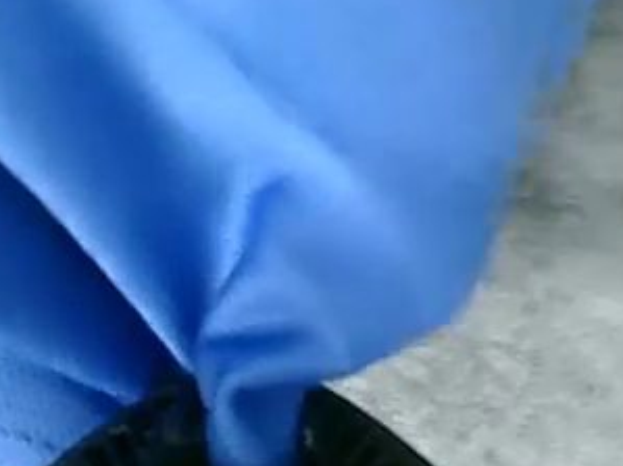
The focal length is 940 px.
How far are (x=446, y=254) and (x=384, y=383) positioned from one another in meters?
0.04

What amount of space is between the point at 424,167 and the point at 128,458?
5.1 centimetres

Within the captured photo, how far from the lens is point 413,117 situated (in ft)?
0.37

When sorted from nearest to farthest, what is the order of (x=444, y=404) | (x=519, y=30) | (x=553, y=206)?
(x=519, y=30) < (x=553, y=206) < (x=444, y=404)

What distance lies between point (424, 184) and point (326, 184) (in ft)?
0.04

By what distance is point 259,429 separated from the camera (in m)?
0.12

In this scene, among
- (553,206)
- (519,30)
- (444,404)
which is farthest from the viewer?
(444,404)

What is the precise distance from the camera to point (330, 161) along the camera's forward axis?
119 millimetres

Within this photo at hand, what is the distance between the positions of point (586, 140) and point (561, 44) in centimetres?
1.7

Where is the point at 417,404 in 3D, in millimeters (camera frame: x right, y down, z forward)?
(19, 31, 169)

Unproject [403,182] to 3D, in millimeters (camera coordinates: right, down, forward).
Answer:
(12, -6, 119)

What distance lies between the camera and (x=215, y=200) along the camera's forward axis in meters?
0.13

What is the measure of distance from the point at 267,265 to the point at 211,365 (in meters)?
0.02

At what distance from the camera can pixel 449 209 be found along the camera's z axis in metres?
0.12

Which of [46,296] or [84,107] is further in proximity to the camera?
[46,296]

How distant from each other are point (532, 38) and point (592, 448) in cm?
9.0

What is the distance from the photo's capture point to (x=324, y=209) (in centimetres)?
12.2

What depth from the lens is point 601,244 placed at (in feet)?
0.44

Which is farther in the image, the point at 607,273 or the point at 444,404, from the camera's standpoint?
the point at 444,404

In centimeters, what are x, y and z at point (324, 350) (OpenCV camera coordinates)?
(0.2, 1.6, 12.8)

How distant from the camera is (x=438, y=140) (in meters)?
0.12

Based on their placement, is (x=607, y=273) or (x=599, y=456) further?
(x=599, y=456)

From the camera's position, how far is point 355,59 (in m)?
0.11
